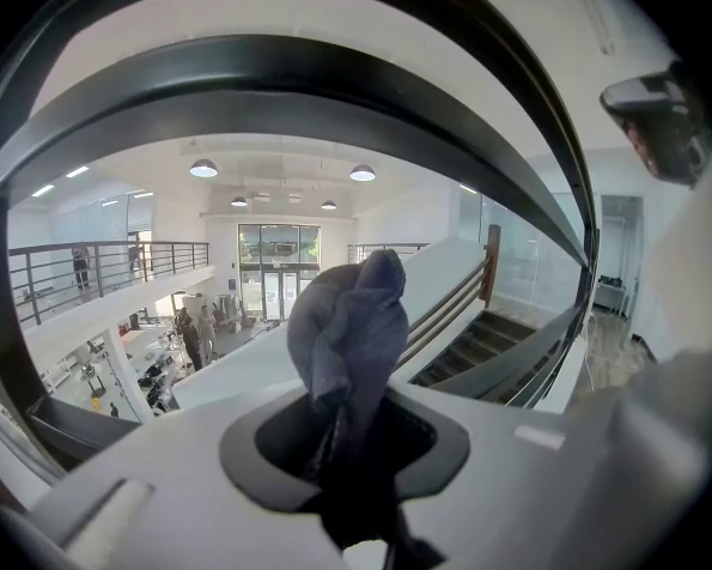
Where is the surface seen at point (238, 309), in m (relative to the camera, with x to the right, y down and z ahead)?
(-3.624, 0.735, 4.931)

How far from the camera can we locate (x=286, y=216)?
16.030 ft

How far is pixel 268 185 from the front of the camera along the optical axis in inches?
171.66

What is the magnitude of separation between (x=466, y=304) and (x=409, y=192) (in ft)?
7.717

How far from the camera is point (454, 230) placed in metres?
2.526

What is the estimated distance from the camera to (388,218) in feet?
12.740

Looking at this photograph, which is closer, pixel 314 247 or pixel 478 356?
pixel 478 356

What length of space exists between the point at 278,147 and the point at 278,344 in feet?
12.080

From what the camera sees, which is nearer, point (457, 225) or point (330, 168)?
point (457, 225)

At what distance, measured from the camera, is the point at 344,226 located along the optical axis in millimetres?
5812

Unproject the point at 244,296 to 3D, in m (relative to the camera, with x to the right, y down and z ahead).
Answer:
(-3.538, 0.335, 5.163)

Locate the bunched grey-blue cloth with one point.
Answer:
(352, 322)

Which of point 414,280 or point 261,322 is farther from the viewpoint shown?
point 261,322

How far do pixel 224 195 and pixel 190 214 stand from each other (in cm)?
114.9

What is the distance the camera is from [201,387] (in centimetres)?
97.6

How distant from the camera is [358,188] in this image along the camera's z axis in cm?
501.1

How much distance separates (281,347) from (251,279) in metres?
4.893

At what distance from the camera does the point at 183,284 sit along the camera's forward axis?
112.84 inches
